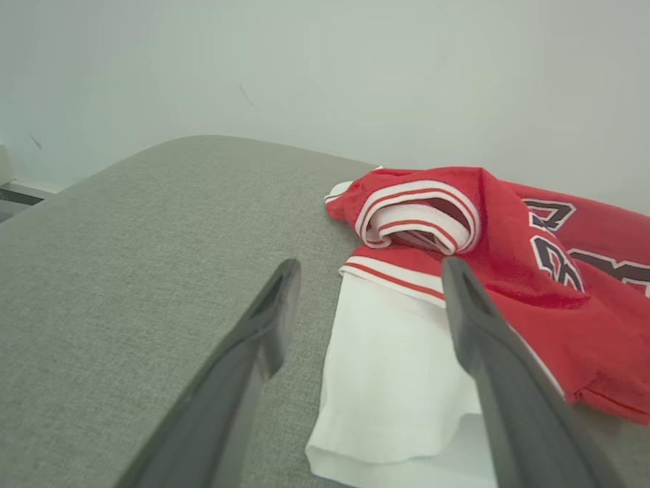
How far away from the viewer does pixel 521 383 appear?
6.5cm

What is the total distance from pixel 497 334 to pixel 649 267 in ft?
0.798

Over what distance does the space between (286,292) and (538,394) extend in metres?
0.064

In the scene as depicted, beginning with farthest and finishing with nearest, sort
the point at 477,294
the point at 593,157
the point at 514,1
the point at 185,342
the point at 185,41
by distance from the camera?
the point at 185,41 → the point at 593,157 → the point at 514,1 → the point at 185,342 → the point at 477,294

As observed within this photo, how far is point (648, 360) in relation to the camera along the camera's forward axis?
168mm

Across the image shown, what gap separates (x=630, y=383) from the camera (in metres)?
0.157

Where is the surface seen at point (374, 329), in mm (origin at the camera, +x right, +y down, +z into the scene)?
(32, 54, 220)

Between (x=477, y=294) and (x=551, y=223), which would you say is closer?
(x=477, y=294)

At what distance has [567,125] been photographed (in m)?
0.525

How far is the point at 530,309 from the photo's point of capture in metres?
0.189

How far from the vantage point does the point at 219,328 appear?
0.219 meters

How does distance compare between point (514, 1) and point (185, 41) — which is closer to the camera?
point (514, 1)

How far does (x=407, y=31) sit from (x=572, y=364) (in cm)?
52.3

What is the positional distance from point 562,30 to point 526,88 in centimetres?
8.7

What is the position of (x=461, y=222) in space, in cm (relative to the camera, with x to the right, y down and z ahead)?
(9.4, -1.5, 23.6)

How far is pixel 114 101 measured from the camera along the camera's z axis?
699 millimetres

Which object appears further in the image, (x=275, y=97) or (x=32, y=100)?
(x=32, y=100)

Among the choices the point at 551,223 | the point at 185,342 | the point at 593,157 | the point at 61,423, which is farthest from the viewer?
the point at 593,157

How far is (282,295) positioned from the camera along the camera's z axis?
0.315 ft

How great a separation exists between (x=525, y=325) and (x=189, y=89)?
2.174ft

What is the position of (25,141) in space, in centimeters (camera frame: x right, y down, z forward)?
(-62.3, -21.3, 79.3)

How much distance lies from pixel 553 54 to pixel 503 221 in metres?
0.438

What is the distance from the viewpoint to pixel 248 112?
0.646 metres
